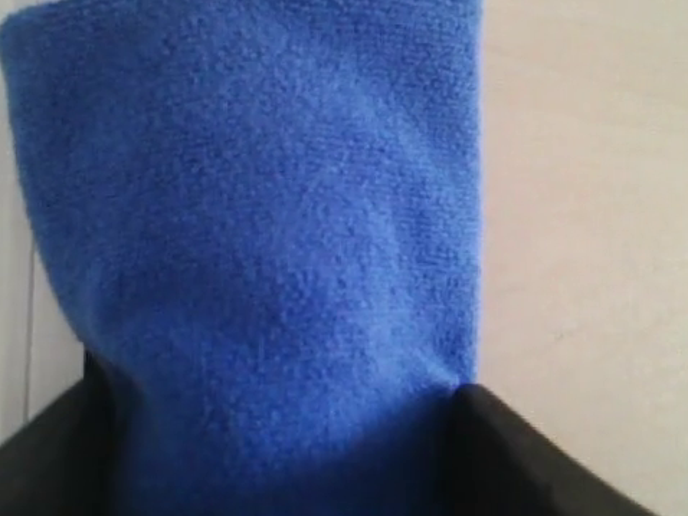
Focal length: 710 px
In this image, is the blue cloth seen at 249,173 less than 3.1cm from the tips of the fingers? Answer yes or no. No.
